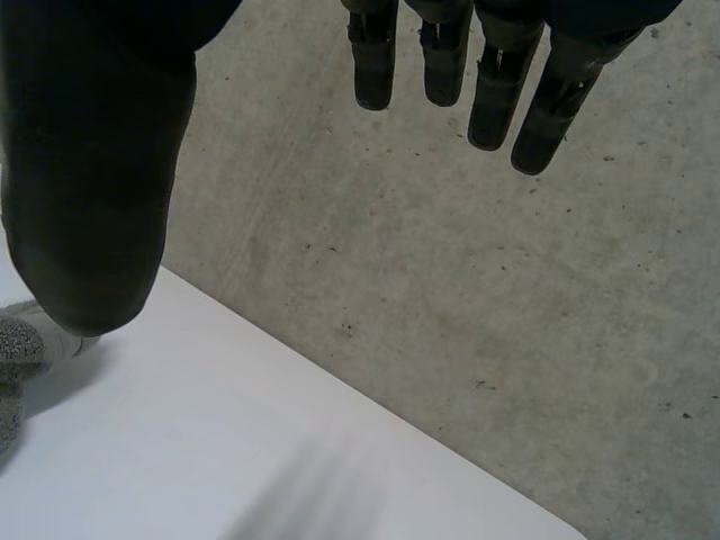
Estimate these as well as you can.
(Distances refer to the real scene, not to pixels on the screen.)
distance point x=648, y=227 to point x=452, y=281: 250 mm
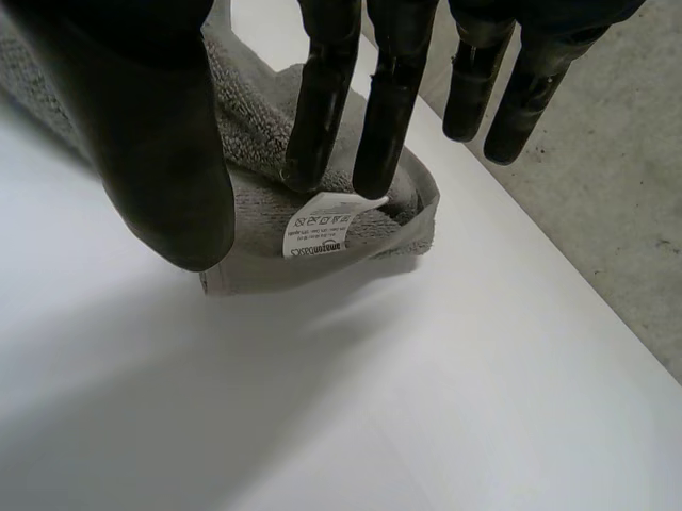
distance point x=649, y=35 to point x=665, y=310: 364 mm
